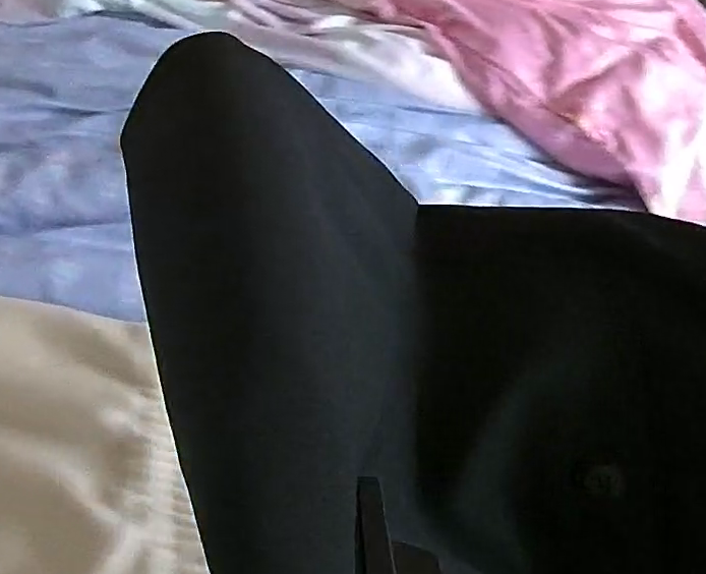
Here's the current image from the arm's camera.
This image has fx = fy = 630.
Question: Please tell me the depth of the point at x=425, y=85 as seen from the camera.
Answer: around 0.664 meters

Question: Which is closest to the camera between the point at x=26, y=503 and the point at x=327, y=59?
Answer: the point at x=26, y=503

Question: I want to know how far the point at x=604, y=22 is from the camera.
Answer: around 0.714 meters

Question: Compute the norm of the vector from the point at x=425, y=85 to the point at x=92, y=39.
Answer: around 0.371 meters

